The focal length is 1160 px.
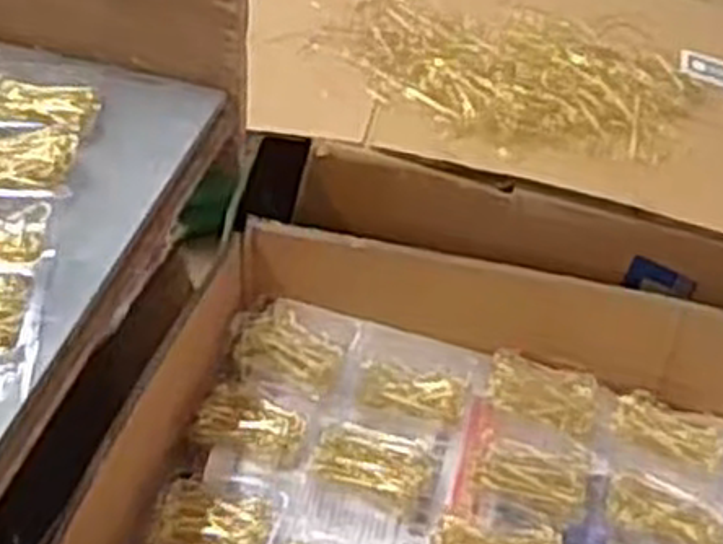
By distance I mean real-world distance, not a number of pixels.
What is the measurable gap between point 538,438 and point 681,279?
23.2 centimetres

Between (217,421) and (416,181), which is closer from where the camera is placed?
(217,421)

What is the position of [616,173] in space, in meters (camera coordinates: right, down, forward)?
(0.194, -0.075, 0.896)

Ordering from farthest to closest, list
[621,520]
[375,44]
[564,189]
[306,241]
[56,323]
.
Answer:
[375,44] → [564,189] → [306,241] → [621,520] → [56,323]

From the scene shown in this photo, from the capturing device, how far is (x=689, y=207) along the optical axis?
35.15 inches

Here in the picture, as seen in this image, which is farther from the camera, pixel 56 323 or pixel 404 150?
pixel 404 150

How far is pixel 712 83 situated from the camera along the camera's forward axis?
103.7 cm

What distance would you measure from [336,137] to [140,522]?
1.081ft

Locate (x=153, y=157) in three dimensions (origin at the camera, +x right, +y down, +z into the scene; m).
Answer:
(-0.132, -0.073, 0.731)

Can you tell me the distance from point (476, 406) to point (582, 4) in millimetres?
475

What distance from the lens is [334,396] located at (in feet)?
2.53

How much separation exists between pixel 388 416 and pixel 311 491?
81 millimetres

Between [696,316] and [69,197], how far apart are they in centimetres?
40.8

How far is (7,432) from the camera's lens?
1.884 ft

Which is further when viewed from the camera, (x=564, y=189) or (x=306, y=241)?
(x=564, y=189)

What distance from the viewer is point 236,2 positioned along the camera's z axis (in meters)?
0.75

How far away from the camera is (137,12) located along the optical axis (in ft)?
2.52

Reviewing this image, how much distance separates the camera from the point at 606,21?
1.07m

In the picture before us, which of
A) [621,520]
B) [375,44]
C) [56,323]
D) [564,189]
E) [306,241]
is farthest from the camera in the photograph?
[375,44]

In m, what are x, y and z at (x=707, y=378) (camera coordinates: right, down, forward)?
(0.228, 0.070, 0.781)

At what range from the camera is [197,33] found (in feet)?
2.52

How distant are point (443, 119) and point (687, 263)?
217mm

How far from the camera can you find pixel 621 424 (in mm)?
766
